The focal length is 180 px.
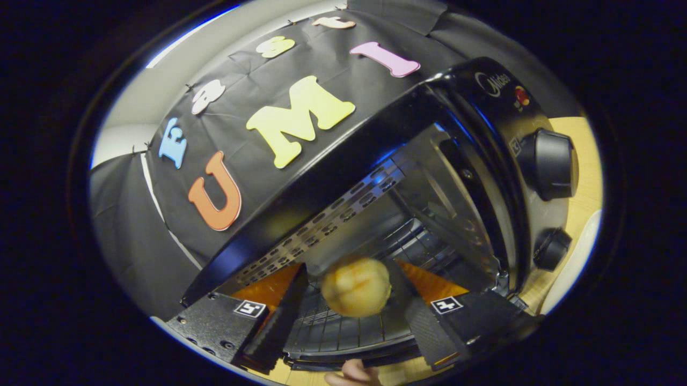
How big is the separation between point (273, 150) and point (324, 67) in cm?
44.5

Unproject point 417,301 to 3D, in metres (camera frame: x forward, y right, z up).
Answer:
(0.076, 0.041, -0.068)

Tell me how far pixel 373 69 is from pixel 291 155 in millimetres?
495

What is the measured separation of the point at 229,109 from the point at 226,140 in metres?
0.176

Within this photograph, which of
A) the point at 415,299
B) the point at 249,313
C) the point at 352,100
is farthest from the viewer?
the point at 352,100

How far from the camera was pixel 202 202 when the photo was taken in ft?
1.877

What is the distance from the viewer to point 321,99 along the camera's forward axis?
1.684 ft

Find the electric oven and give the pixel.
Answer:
(472, 160)

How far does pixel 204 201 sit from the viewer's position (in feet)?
1.874

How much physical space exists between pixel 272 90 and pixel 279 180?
1.435 ft

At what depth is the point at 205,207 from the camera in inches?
22.58

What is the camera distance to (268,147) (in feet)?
1.783

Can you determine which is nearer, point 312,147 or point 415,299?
point 415,299

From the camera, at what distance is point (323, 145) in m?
0.527

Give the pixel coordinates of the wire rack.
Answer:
[343, 322]

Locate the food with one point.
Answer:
[357,286]

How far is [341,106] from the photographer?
509 millimetres

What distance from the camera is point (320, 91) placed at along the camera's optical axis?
51.2 cm

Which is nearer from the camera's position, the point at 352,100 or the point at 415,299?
the point at 415,299

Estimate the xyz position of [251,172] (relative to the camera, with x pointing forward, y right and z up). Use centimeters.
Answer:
(55.2, -34.0, 9.9)
